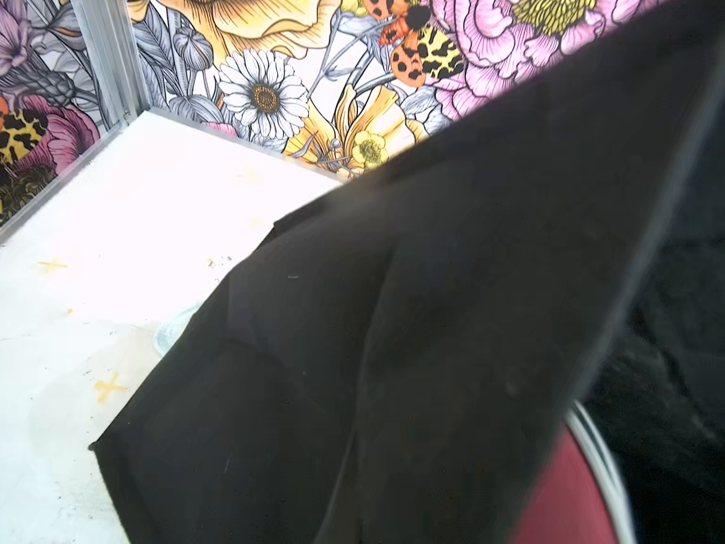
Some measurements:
Q1. What is the range offset of the spot at [327, 130] behind the spot at [133, 233], in mm? Answer in JSON.
A1. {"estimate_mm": 125}

Q2. What is the range offset of the spot at [70, 146] behind the spot at [82, 318], in mm? Answer in JSON.
A2. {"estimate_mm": 119}

Q3. If I'm looking through this camera, how far away is the spot at [54, 106], in mm? Answer in JSON.
A3. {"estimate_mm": 385}

Q4. What's the depth to the spot at [230, 47], in mm? Answer in JSON.
A4. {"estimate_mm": 421}

Q5. Find the distance between the spot at [229, 30] and the camera. (in mm) Answer in JSON.
A5. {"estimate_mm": 405}

Q6. Tell me the distance between the spot at [327, 130] and the spot at [230, 47]. (in mm) Answer in JSON.
A6. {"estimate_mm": 156}

